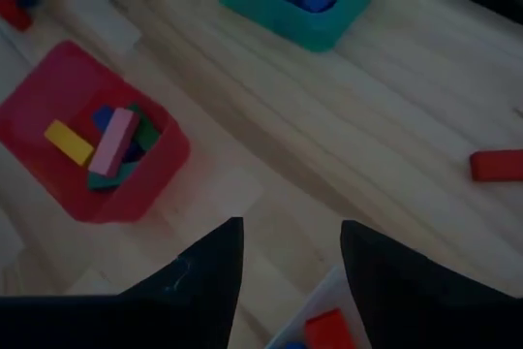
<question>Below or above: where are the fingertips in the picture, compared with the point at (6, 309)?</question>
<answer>above</answer>
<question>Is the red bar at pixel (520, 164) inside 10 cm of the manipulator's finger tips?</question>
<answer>no</answer>
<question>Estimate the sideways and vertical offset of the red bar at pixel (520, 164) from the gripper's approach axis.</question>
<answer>right by 20.4 cm, then down by 2.7 cm</answer>
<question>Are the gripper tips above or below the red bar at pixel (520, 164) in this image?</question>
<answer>below</answer>
